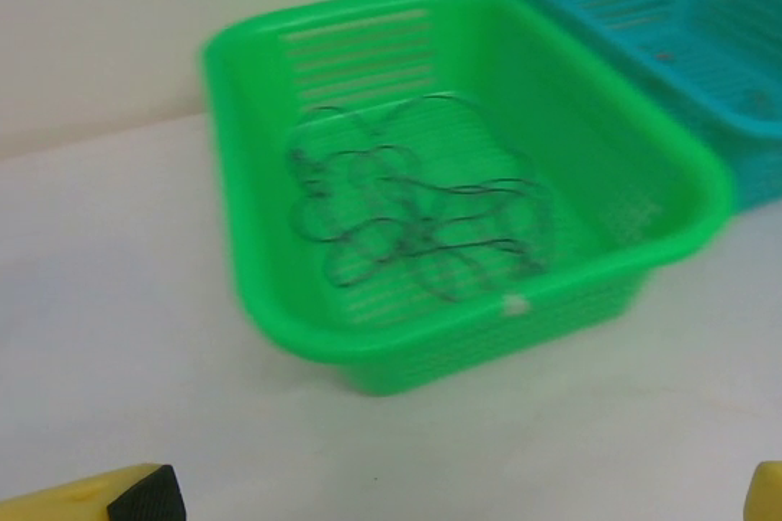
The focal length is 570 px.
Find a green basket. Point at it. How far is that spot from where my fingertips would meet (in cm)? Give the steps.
Where the fingertips would meet: at (462, 491), depth: about 9.4 cm
Green basket: at (447, 84), depth: about 54.2 cm
Ahead = object depth - fingertip depth = 54.2 - 9.4 = 44.8 cm
Right of the fingertips: about -0.7 cm
Down from the fingertips: about -22.4 cm
Distance = sqrt(ahead^2 + right^2 + down^2) = sqrt(44.8^2 + (-0.7)^2 + (-22.4)^2) = 50.1 cm
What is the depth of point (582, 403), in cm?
32.2
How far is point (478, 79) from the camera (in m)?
0.52
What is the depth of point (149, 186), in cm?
47.7
